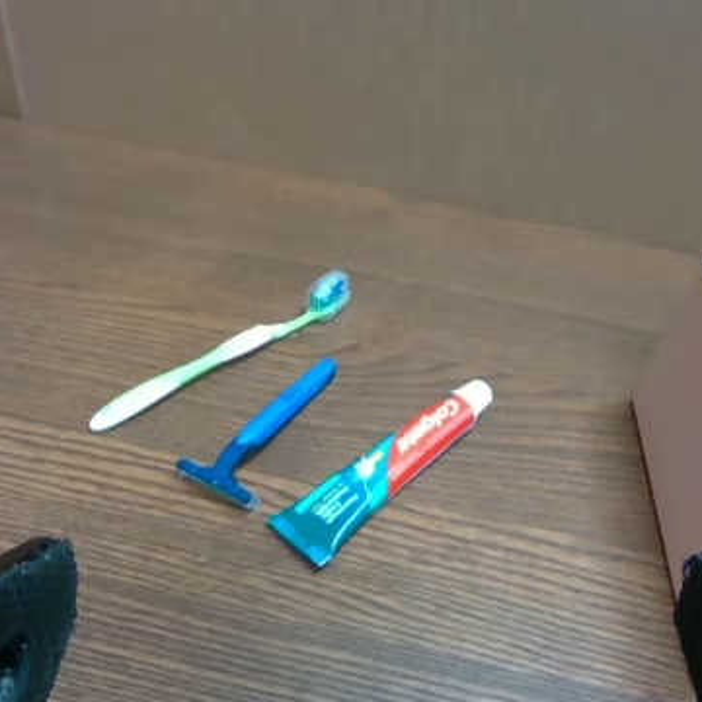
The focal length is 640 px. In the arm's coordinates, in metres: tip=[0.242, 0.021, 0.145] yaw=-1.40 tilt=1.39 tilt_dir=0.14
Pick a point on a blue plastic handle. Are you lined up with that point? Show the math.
Blue plastic handle: at (291, 400)
Where the gripper would land, going straight down: below the image
Offset right in the image ≈ -0.021 m
Offset up in the image ≈ 0.196 m
Image right, in the arm's axes = (cos(yaw), sin(yaw)) = (cos(-1.40), sin(-1.40)) = (0.170, -0.985)
Image up, in the arm's axes = (-sin(yaw), cos(yaw)) = (0.985, 0.170)
Move = offset right × image right + offset up × image up = -0.021 × (0.170, -0.985) + 0.196 × (0.985, 0.170) = (0.189, 0.054) m
New position = tip + move = (0.242, 0.021) + (0.189, 0.054) = (0.431, 0.075) m
Length of the move = √(0.189² + 0.054²) = 0.197 m
Lined up (within 0.02 m)? 0.197 ≥ 0.02, so no
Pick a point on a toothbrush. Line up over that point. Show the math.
Toothbrush: at (330, 289)
Where the gripper would land, going straight down: below the image
Offset right in the image ≈ -0.007 m
Offset up in the image ≈ 0.302 m
Image right, in the arm's axes = (cos(yaw), sin(yaw)) = (cos(-1.40), sin(-1.40)) = (0.170, -0.985)
Image up, in the arm's axes = (-sin(yaw), cos(yaw)) = (0.985, 0.170)
Move = offset right × image right + offset up × image up = -0.007 × (0.170, -0.985) + 0.302 × (0.985, 0.170) = (0.296, 0.058) m
New position = tip + move = (0.242, 0.021) + (0.296, 0.058) = (0.538, 0.079) m
Length of the move = √(0.296² + 0.058²) = 0.302 m
Already lined up (within 0.02 m)? 0.302 ≥ 0.02, so no
